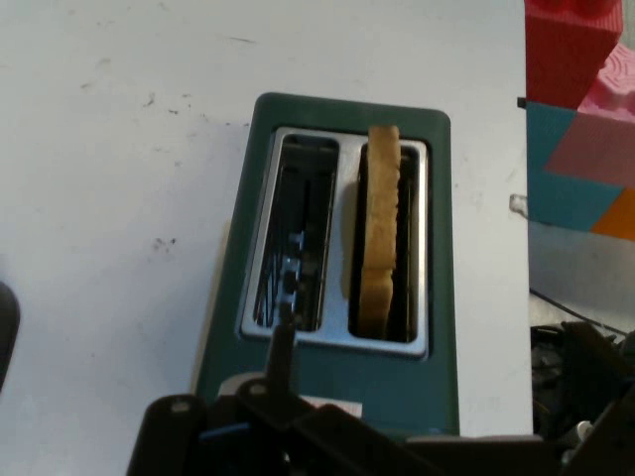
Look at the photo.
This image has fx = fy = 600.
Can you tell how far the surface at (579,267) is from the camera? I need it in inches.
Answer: 46.9 in
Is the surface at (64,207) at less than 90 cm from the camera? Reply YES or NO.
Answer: YES
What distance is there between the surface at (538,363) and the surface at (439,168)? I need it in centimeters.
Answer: 64.3 cm
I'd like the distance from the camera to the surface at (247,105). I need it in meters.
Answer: 0.592 m
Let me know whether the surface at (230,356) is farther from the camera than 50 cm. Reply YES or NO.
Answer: NO
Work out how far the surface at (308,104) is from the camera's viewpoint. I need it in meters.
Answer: 0.380 m
